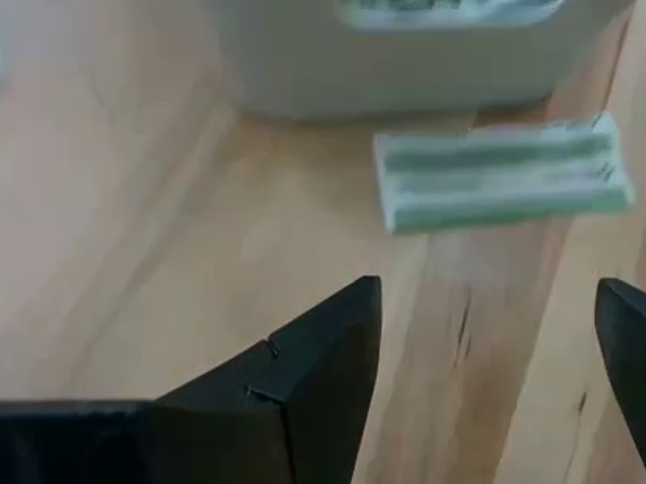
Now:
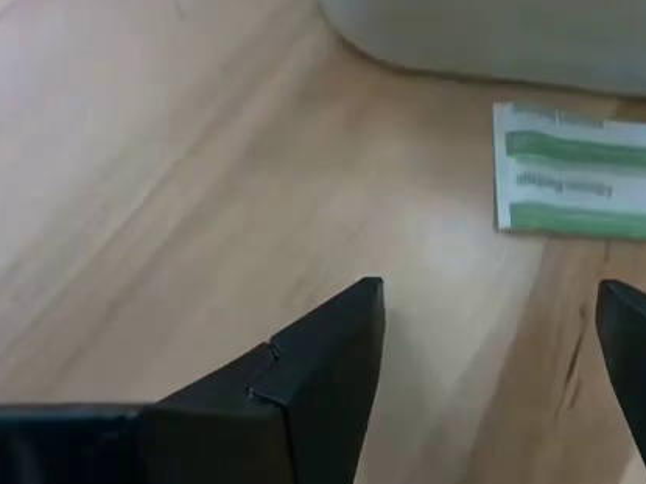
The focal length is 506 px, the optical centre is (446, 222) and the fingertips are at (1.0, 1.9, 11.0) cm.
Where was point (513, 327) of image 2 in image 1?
[410, 304]
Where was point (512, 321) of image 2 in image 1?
[409, 300]
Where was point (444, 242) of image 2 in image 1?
[345, 246]
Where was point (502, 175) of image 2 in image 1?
[385, 188]
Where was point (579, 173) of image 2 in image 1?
[450, 175]
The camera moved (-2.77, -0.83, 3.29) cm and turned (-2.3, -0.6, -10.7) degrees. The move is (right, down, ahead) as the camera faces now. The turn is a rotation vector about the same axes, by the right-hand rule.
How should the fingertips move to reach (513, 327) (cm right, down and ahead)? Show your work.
In image 1: (410, 304)
Lens distortion: small
With the camera's turn undone = (410, 304) rotated by (2.3, 0.6, 10.7) degrees = (403, 276)
Shift in x = 403 - 513 = -110 px
Pixels from centre = 403 - 446 = -43 px
Depth = (focal length · move right - pixels from centre · move ahead) / shift = (506 · (-2.77) - (-43) · 3.29) / (-110) = (-1401.62 - (-141.47)) / (-110) = -1260.15 / (-110) = 11.5 cm
Right of the camera = (x - centre x) · depth / focal length = (513 - 446) · 11.5 / 506 = 1.5 cm
Down from the camera = (y - centre y) · depth / focal length = (327 - 222) · 11.5 / 506 = 2.4 cm
From the fingertips = (right, down, depth) - fingertips = (1.5, 2.4, 11.5) - (1.0, 1.9, 11.0) = (0.5, 0.5, 0.5) cm
Would the fingertips close on that exact spot? yes
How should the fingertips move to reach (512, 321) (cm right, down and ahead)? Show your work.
In image 1: (409, 300)
Lens distortion: small
With the camera's turn undone = (409, 300) rotated by (2.3, 0.6, 10.7) degrees = (403, 272)
Shift in x = 403 - 512 = -109 px
Pixels from centre = 403 - 446 = -43 px
Depth = (focal length · move right - pixels from centre · move ahead) / shift = (506 · (-2.77) - (-43) · 3.29) / (-109) = (-1401.62 - (-141.47)) / (-109) = -1260.15 / (-109) = 11.6 cm
Right of the camera = (x - centre x) · depth / focal length = (512 - 446) · 11.6 / 506 = 1.5 cm
Down from the camera = (y - centre y) · depth / focal length = (321 - 222) · 11.6 / 506 = 2.3 cm
From the fingertips = (right, down, depth) - fingertips = (1.5, 2.3, 11.6) - (1.0, 1.9, 11.0) = (0.5, 0.4, 0.6) cm
Would the fingertips close on that exact spot? yes
